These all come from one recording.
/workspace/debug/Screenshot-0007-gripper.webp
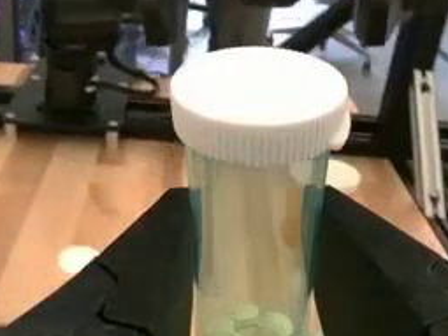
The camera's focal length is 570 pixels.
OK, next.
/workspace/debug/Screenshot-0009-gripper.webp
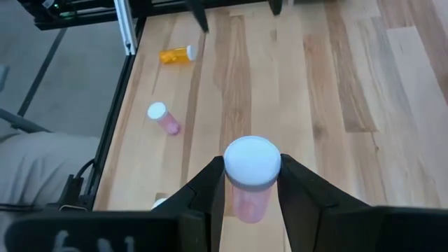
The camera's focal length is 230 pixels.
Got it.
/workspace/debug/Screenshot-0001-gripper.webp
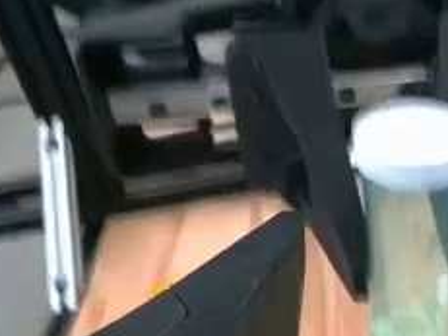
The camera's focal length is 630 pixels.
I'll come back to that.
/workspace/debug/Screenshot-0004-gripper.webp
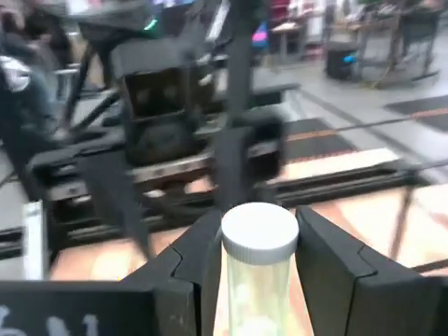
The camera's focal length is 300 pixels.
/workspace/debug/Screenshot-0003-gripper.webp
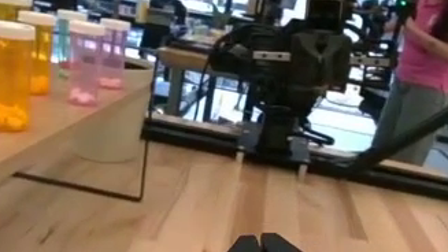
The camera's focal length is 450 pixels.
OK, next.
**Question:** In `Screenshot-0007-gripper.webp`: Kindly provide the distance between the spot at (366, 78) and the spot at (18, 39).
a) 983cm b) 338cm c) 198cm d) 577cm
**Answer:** c

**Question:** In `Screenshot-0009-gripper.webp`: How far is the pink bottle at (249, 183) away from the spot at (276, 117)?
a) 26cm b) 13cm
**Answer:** a

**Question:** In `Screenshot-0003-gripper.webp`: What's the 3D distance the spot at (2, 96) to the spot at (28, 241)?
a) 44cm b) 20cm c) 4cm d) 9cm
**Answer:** b

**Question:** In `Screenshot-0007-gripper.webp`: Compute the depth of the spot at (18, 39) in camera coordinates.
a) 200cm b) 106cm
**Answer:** a

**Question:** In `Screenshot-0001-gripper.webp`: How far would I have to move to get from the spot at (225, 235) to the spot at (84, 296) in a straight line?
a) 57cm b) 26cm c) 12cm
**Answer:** c

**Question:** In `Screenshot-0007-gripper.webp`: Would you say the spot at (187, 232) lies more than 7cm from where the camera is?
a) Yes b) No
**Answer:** a

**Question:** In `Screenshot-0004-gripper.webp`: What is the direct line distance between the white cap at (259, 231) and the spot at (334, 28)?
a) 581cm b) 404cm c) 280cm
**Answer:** a

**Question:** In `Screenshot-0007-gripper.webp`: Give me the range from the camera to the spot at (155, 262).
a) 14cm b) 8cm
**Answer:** b

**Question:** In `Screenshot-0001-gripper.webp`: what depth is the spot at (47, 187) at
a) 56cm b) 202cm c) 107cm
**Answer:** a

